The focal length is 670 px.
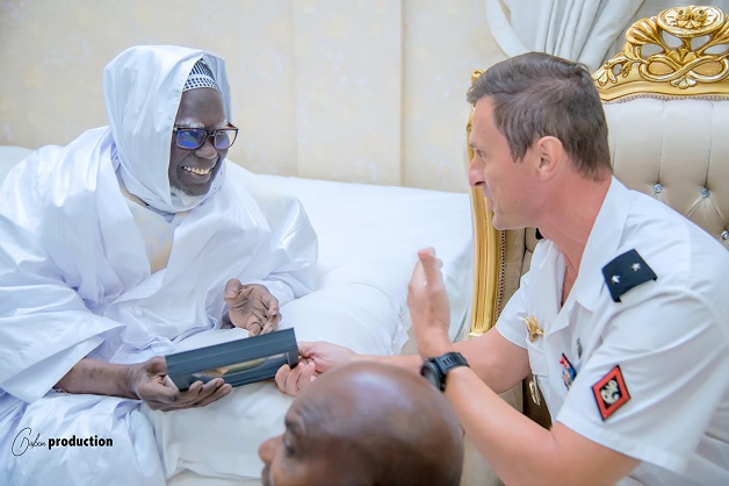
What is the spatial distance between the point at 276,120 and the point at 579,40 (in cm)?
169

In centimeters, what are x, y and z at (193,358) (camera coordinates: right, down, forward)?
(-35, 24, 140)

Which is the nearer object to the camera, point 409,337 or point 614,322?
point 614,322

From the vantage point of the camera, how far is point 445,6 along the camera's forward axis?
3.29m

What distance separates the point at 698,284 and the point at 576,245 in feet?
0.95

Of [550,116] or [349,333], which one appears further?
[349,333]

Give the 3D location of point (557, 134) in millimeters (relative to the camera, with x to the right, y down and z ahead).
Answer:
(368, -207, 1284)

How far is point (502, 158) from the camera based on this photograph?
135cm

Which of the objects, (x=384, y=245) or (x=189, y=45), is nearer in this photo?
(x=384, y=245)

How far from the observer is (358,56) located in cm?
339

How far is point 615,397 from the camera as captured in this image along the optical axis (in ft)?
3.65

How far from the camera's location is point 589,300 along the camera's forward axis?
129 cm

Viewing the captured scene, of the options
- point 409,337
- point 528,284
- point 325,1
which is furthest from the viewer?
point 325,1

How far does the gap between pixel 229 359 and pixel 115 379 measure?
1.14ft

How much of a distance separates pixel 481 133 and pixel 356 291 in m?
0.83

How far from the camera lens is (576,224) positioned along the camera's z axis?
136cm

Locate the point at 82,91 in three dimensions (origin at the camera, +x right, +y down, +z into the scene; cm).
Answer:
(-169, -91, 404)

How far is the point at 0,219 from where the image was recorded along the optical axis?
67.8 inches

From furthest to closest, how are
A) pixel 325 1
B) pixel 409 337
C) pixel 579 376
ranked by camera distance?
1. pixel 325 1
2. pixel 409 337
3. pixel 579 376

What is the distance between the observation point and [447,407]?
0.80 metres

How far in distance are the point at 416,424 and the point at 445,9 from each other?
9.51 feet

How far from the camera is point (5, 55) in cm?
410

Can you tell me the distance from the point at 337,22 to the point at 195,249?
1844 millimetres
